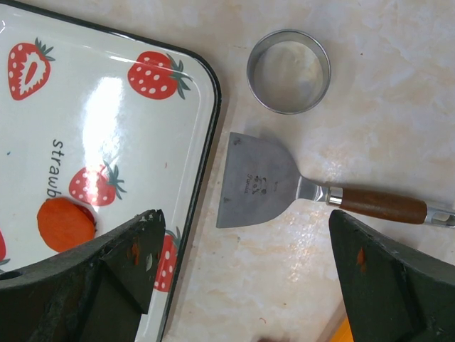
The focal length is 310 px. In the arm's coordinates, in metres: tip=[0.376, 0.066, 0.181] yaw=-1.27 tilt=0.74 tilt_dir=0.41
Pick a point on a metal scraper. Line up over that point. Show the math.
Metal scraper: at (266, 183)
Where the gripper would land: (262, 174)
Gap right in the picture ≈ 0.003 m
Gap up in the picture ≈ -0.009 m
Picture right, in the arm's axes = (cos(yaw), sin(yaw)) = (cos(-1.27), sin(-1.27)) = (0.296, -0.955)
Picture up, in the arm's axes = (-sin(yaw), cos(yaw)) = (0.955, 0.296)
Move = gap right × picture right + gap up × picture up = 0.003 × (0.296, -0.955) + (-0.009) × (0.955, 0.296) = (-0.008, -0.006) m
Goal = tip + move = (0.376, 0.066) + (-0.008, -0.006) = (0.368, 0.060) m
Length of the move = √((-0.008)² + (-0.006)²) = 0.010 m
Lined up before the move (within 0.02 m)? 0.010 < 0.02, so yes
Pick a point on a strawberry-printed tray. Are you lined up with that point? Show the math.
Strawberry-printed tray: at (89, 101)
Where the gripper would land: (262, 174)
Gap right in the picture ≈ -0.179 m
Gap up in the picture ≈ 0.070 m
Picture right, in the arm's axes = (cos(yaw), sin(yaw)) = (cos(-1.27), sin(-1.27)) = (0.296, -0.955)
Picture up, in the arm's axes = (-sin(yaw), cos(yaw)) = (0.955, 0.296)
Move = gap right × picture right + gap up × picture up = -0.179 × (0.296, -0.955) + 0.070 × (0.955, 0.296) = (0.014, 0.192) m
Goal = tip + move = (0.376, 0.066) + (0.014, 0.192) = (0.390, 0.258) m
Length of the move = √(0.014² + 0.192²) = 0.193 m
Lined up (within 0.02 m)? 0.193 ≥ 0.02, so no
